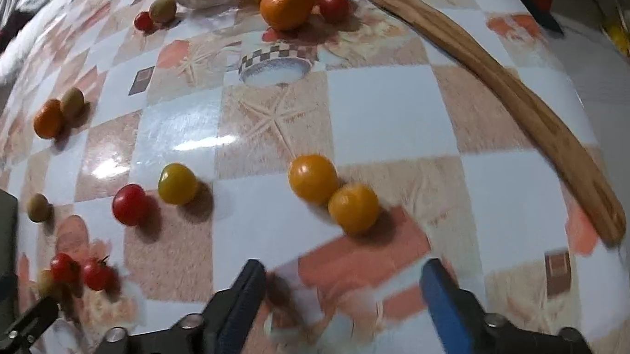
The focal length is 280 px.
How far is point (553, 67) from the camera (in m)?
0.161
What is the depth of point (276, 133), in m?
0.149
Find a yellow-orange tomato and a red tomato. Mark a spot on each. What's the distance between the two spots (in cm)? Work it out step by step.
Yellow-orange tomato: at (312, 175), depth ≈ 12.2 cm
Red tomato: at (130, 203), depth ≈ 12.2 cm
Difference across the image ≈ 10.2 cm
Depth difference = 12.2 - 12.2 = 0.0 cm
Total distance = √(difference across the image² + depth difference²) = √(10.2² + 0.0²) = 10.2 cm
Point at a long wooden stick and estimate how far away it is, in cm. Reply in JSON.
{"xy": [535, 117], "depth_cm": 13.6}
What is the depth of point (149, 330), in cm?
11.7
